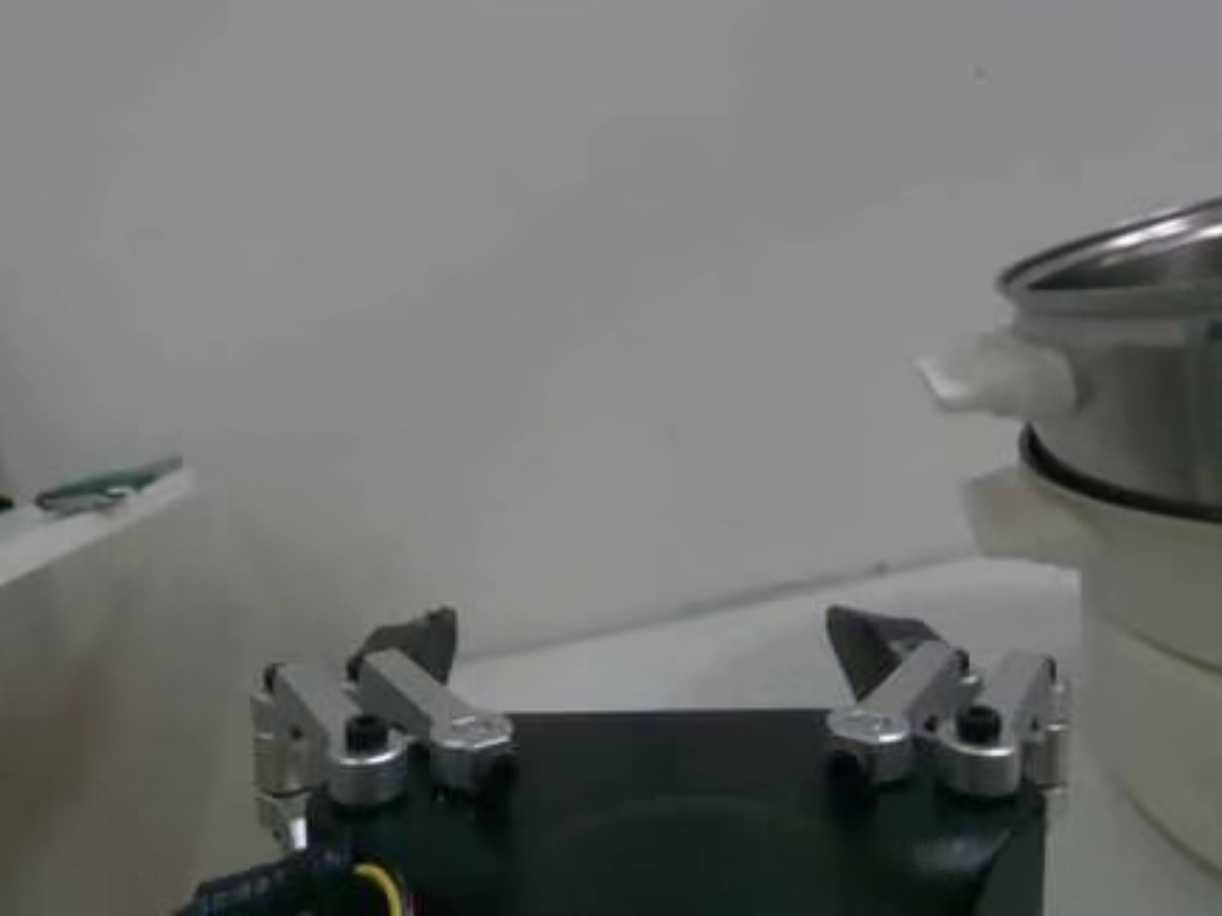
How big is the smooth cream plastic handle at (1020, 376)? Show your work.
Physical size ≈ 5.3 cm
Edge pixels: (922, 376), (1074, 376)
Apparent size = 1074 - 922 = 152 px
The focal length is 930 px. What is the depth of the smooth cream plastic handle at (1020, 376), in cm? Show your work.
Distance from the camera = focal length · physical size / apparent size = 930 · 5.3 / 152 = 32.4 cm
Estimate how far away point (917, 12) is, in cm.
60.5
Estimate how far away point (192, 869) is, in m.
0.805
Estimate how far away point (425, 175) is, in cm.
66.8
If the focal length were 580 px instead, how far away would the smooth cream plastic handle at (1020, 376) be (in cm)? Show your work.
Distance from the camera = focal length · physical size / apparent size = 580 · 5.3 / 152 = 20.2 cm
